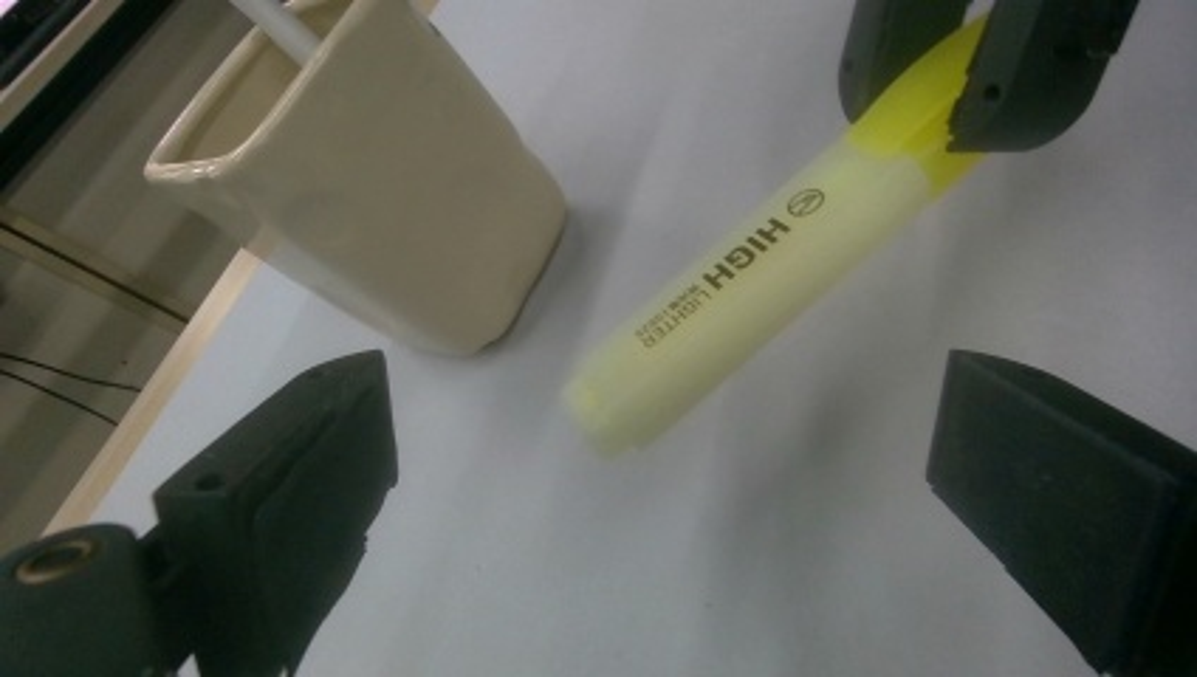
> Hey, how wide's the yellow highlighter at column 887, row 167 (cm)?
Looks like 2.1cm.
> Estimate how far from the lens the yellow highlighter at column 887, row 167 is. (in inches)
Maybe 4.6in.
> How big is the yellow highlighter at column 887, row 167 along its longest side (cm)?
9.2cm.
